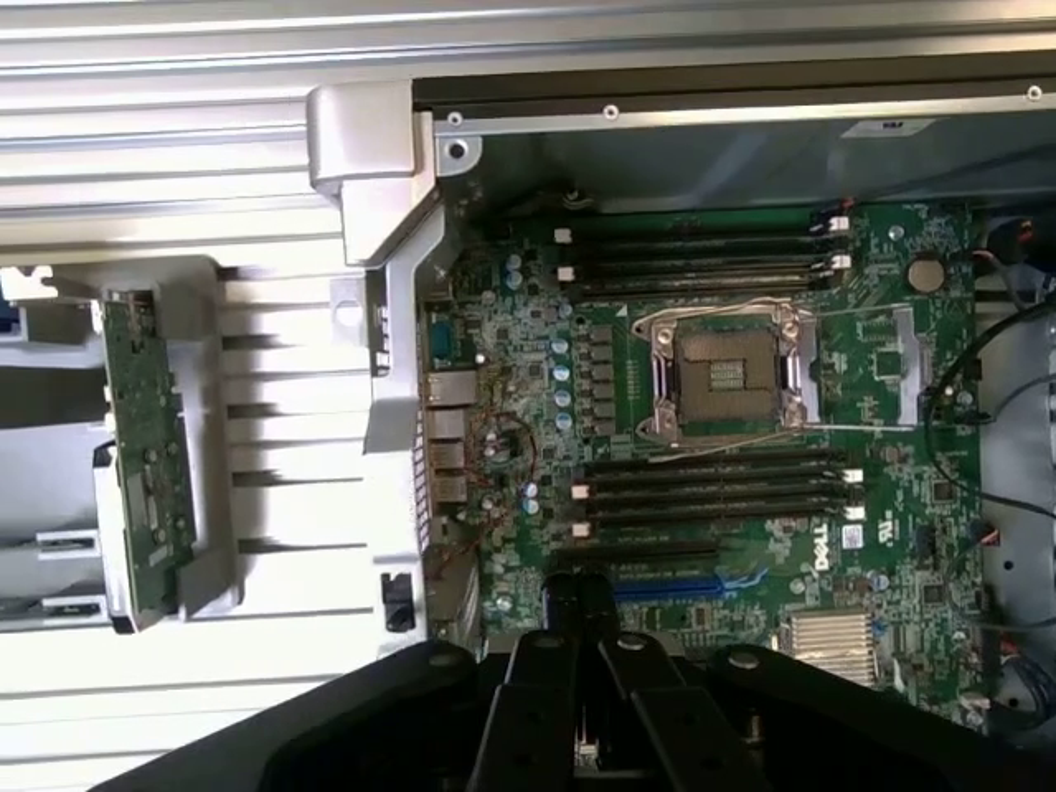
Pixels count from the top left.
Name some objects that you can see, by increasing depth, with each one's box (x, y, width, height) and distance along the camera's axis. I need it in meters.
- black cable: [924, 300, 132, 220], 0.339 m
- silver heatsink: [787, 610, 89, 76], 0.357 m
- green computer motherboard: [426, 205, 557, 521], 0.357 m

